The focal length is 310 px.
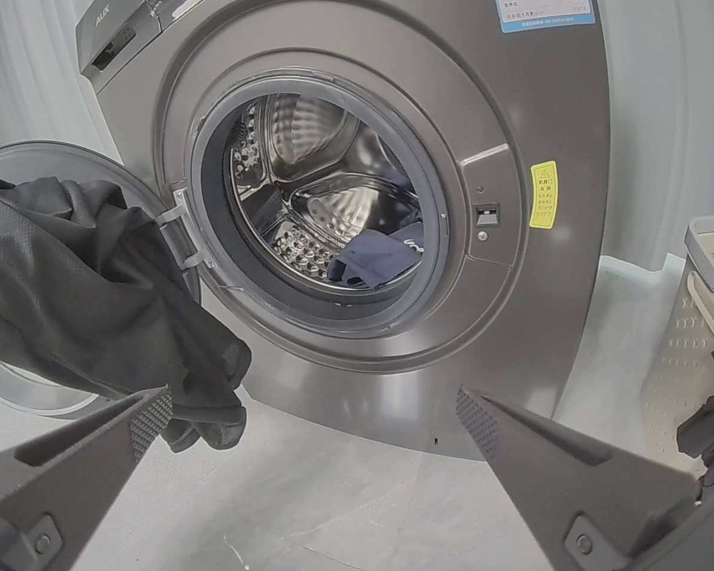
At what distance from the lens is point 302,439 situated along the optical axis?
611mm

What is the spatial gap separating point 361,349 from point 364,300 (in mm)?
68

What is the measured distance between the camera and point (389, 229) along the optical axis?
68.3 centimetres

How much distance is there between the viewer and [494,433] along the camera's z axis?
89mm

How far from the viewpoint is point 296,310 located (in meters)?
0.433

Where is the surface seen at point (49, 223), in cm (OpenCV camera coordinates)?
(-18.4, -3.1, 12.8)

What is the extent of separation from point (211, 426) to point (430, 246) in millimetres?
269

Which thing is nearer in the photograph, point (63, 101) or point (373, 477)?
point (373, 477)

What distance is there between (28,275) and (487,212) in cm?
32.5

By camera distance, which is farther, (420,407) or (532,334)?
(420,407)

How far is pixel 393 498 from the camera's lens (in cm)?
48.6

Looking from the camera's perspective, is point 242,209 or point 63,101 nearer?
point 242,209

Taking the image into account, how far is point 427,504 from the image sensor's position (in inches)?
18.29

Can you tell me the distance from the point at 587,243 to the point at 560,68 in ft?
0.452

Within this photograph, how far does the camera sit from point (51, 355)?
0.436ft

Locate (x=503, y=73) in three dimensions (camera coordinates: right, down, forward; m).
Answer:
(0.108, -0.140, 0.176)

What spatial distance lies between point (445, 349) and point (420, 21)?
0.325 meters

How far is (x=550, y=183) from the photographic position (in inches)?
8.32

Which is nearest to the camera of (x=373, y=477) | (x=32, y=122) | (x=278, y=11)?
(x=278, y=11)

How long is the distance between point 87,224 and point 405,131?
0.245 metres

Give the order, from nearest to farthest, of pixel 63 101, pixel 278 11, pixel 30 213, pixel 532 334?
1. pixel 30 213
2. pixel 278 11
3. pixel 532 334
4. pixel 63 101

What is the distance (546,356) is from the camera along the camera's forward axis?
315 mm

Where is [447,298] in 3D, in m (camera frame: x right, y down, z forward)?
(0.094, 0.015, 0.324)
